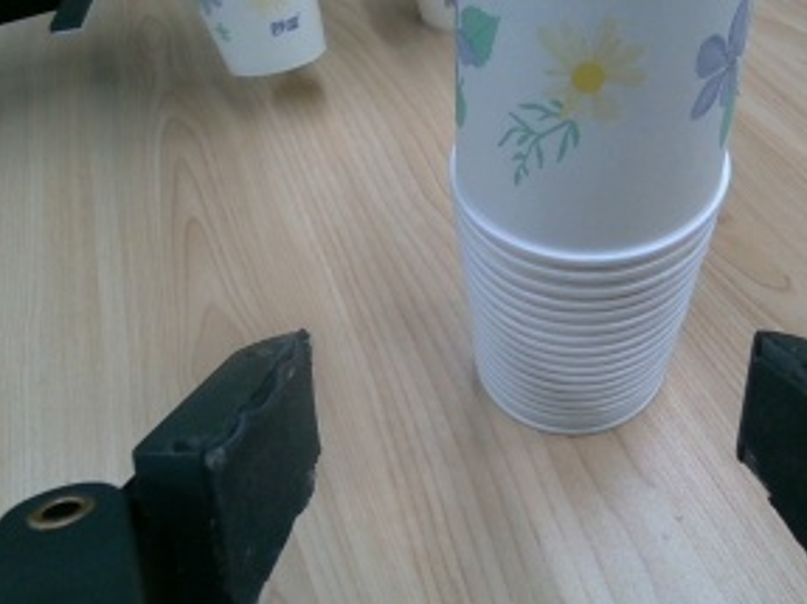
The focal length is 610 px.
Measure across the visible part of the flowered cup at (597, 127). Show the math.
Physical span ≈ 5.8 cm
Opposite edges: (459, 127), (729, 127)
Span in pixels = 729 − 459 = 270 px
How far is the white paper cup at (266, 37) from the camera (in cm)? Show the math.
Physical span ≈ 5.5 cm
Opposite edges: (212, 37), (324, 37)
Span in pixels = 324 − 212 = 112 px
Distance = focal length × physical span / span in pixels = 610 × 5.5 / 112 = 30.0 cm
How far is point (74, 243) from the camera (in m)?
0.29
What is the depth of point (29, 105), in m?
0.36
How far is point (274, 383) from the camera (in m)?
0.08
